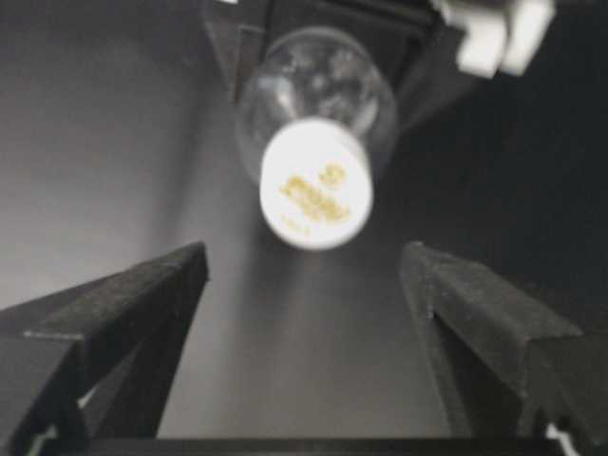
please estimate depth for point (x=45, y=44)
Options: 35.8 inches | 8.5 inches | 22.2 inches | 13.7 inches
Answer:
13.7 inches
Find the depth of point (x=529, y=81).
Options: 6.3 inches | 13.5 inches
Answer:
13.5 inches
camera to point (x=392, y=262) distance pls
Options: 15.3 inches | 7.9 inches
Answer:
15.3 inches
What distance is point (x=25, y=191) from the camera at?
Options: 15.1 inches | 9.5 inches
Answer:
15.1 inches
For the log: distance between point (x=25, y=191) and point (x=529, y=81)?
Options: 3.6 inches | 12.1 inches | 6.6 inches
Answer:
12.1 inches
